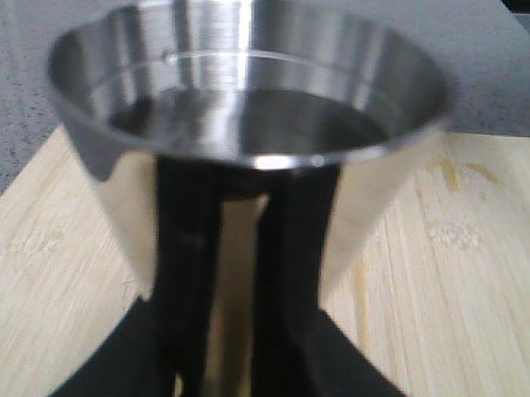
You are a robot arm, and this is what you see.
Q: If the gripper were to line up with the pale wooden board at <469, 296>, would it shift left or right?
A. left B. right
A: B
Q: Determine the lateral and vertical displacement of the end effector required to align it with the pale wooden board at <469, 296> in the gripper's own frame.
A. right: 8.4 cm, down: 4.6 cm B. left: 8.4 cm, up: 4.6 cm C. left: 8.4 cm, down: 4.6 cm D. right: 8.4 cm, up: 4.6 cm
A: A
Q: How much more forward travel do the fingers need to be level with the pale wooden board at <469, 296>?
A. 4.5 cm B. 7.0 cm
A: B
